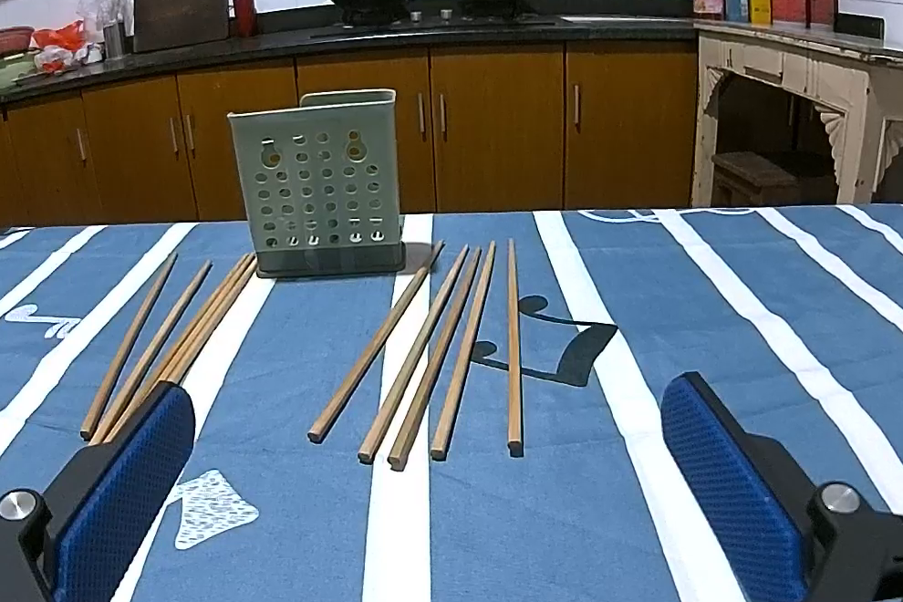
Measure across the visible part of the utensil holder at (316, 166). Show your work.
True span ≈ 12.9 cm
Opposite edges: (242, 189), (396, 179)
Span in the image = √((396 - 242)² + (189 - 179)²) = 154 px
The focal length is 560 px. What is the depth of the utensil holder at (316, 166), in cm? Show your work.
Distance = focal length · true span / span in the image = 560 · 12.9 / 154 = 46.9 cm
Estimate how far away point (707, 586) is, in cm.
18.1
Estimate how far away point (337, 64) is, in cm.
153.8
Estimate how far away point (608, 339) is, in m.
0.365
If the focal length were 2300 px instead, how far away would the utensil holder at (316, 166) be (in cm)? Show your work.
Distance = focal length · true span / span in the image = 2300 · 12.9 / 154 = 192.7 cm
